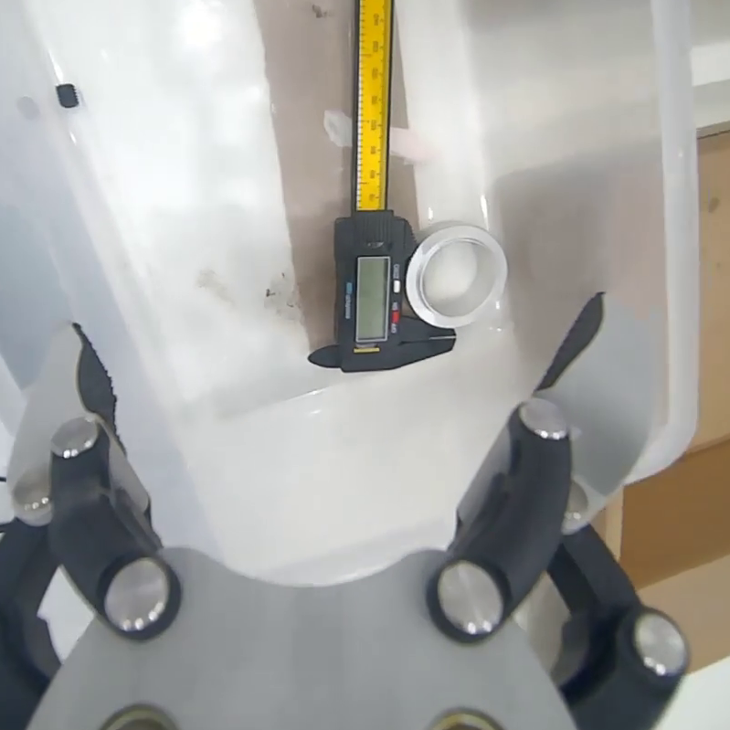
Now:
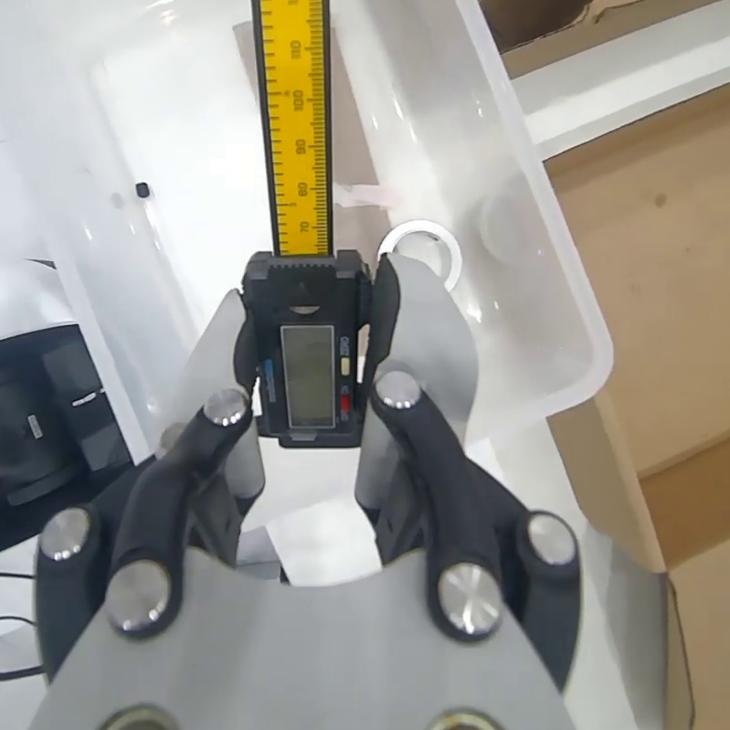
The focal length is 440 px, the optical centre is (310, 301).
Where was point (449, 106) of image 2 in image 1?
[549, 36]
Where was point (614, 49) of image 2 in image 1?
[726, 2]
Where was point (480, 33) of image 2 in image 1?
out of view
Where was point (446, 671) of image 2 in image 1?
on the gripper
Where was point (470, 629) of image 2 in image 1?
on the gripper
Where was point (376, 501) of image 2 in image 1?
on the gripper
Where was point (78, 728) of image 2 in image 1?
on the gripper
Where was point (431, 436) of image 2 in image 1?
on the gripper
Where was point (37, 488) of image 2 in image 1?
out of view
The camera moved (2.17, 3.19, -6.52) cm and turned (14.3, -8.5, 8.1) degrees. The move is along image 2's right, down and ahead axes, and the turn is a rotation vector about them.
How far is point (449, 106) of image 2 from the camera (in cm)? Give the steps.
In image 1: (549, 36)
Lens distortion: too large to triangulate
Depth by eye ≈ 21.3 cm
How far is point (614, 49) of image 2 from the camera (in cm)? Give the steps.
In image 1: (726, 2)
Lens distortion: too large to triangulate
Depth by eye ≈ 26.2 cm
